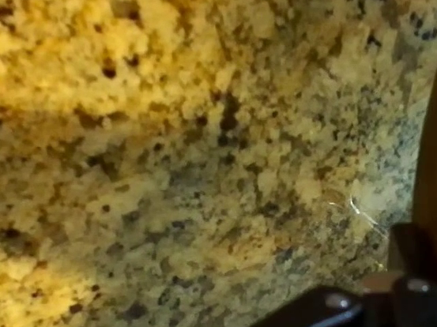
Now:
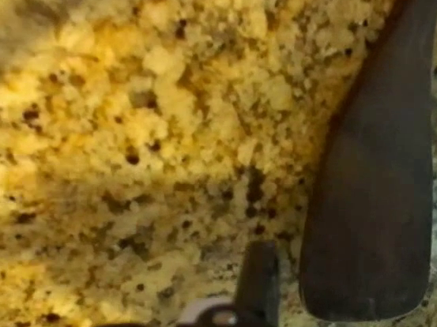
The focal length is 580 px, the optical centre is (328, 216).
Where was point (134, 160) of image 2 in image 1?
[111, 74]
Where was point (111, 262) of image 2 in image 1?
[77, 180]
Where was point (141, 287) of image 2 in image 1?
[106, 208]
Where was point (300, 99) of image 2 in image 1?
[282, 28]
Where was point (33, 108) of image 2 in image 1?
[8, 4]
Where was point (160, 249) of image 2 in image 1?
[130, 171]
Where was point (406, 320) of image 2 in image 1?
[357, 261]
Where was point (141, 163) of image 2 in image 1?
[118, 77]
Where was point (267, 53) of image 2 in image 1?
out of view
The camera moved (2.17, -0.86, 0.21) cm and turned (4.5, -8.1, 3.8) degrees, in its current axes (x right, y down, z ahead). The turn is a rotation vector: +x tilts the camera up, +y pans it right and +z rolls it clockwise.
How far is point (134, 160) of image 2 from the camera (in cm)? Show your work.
Same point in image 1: (111, 74)
Lens distortion: small
Corrected for the turn = (111, 74) rotated by (-4.5, 8.1, -3.8) degrees = (196, 138)
Shift in x = 196 - 134 = 62 px
Pixels from centre = 196 - 328 = -132 px
Depth = (focal length · move right - pixels from centre · move ahead) / shift = (580 · 2.17 - (-132) · 0.21) / 62 = (1258.6 - (-27.72)) / 62 = 1286.32 / 62 = 20.7 cm
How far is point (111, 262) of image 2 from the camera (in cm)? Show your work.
Same point in image 1: (77, 180)
Lens distortion: small
Corrected for the turn = (77, 180) rotated by (-4.5, 8.1, -3.8) degrees = (169, 240)
Shift in x = 169 - 111 = 58 px
Pixels from centre = 169 - 328 = -159 px
Depth = (focal length · move right - pixels from centre · move ahead) / shift = (580 · 2.17 - (-159) · 0.21) / 58 = (1258.6 - (-33.39)) / 58 = 1291.99 / 58 = 22.3 cm
